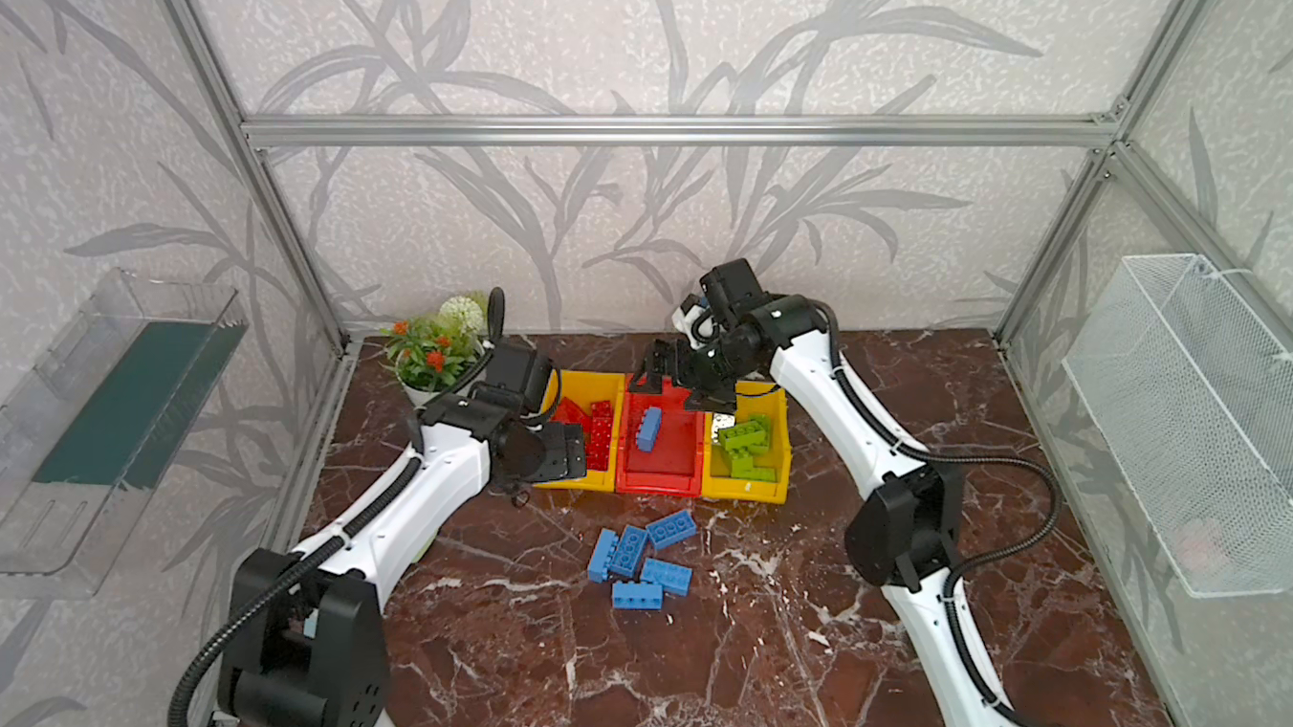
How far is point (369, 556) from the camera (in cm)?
48.3
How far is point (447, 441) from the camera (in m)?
0.599
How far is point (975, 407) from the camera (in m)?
1.136
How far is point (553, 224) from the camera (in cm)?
110.2
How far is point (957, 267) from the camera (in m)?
1.178
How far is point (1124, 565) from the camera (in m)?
0.994
